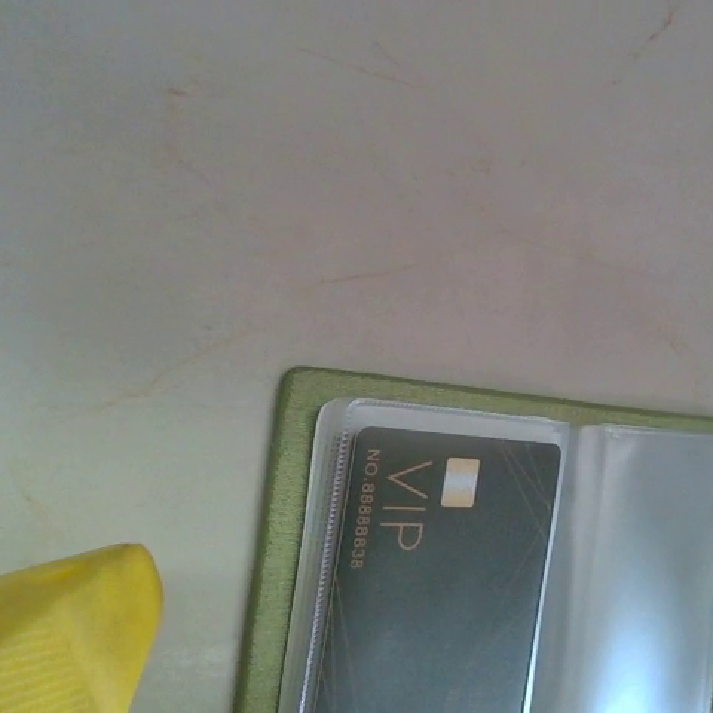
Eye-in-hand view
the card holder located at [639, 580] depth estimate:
17.3 cm
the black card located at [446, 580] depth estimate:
13.6 cm
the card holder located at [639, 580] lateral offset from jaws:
5.8 cm right
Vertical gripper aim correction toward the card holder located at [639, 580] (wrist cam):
Down
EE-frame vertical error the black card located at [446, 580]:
3.4 cm down
